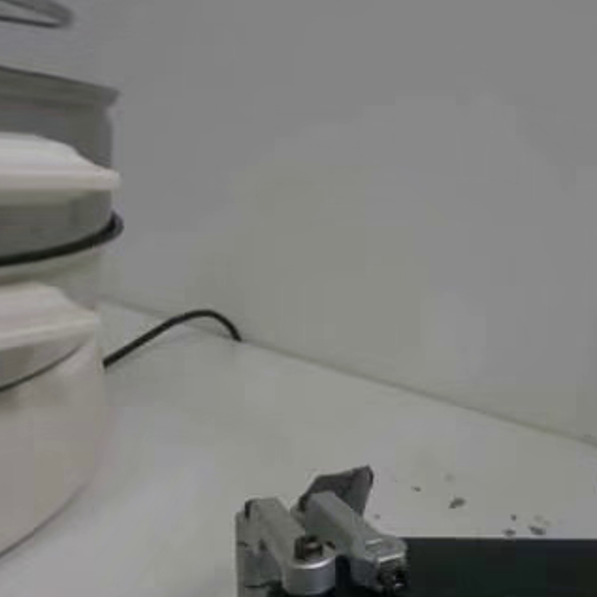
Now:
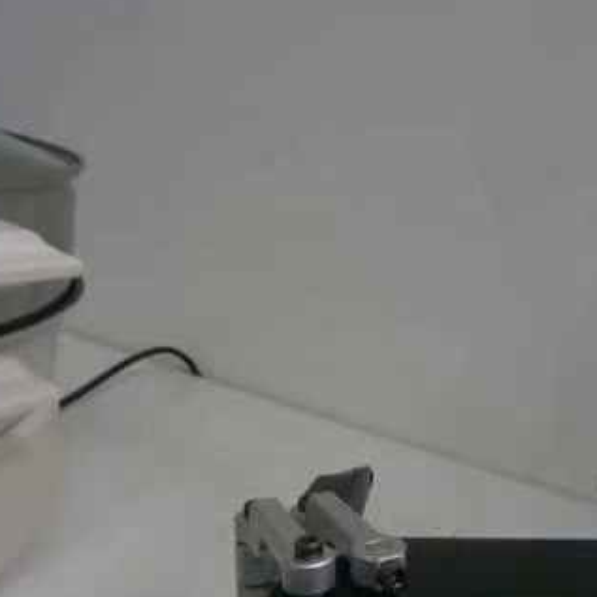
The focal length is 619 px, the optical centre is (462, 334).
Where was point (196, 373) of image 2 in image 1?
[237, 338]
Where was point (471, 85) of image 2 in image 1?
[518, 18]
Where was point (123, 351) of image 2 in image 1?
[163, 315]
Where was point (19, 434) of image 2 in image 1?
[64, 373]
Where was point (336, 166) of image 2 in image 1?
[375, 114]
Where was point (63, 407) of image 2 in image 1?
[105, 366]
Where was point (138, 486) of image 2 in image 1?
[183, 443]
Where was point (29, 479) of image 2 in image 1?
[72, 423]
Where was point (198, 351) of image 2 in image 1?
[239, 315]
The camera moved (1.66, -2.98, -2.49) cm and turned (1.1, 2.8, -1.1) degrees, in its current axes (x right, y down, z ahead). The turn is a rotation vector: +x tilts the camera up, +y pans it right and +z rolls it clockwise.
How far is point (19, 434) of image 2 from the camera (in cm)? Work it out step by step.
Match in image 1: (64, 373)
Lens distortion: small
With the camera's turn undone = (64, 373) rotated by (-1.1, -2.8, 1.1) degrees = (18, 378)
Shift in y = 378 - 434 = -56 px
Pixels from centre = 378 - 334 = 44 px
Depth = (focal length * move down - pixels from centre * move ahead) / shift = (619 * (-2.98) - 44 * (-2.49)) / (-56) = (-1844.62 - (-109.56)) / (-56) = -1735.06 / (-56) = 31.0 cm
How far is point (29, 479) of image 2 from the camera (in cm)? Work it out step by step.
Match in image 1: (72, 423)
Lens distortion: too large to triangulate
Estimated depth ~ 32.1 cm
